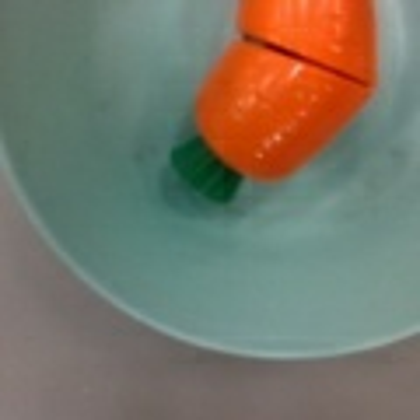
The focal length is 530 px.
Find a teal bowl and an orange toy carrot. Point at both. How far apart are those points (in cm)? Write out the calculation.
Teal bowl: at (96, 96), depth ≈ 14.2 cm
Orange toy carrot: at (278, 96), depth ≈ 12.4 cm
Difference in the image plane ≈ 4.7 cm
Depth difference = 14.2 − 12.4 = 1.8 cm
Total distance = √(difference in the image plane² + depth difference²) = √(4.7² + 1.8²) = 5.0 cm
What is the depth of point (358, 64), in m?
0.123
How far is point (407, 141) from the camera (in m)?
0.157
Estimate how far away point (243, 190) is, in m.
0.164
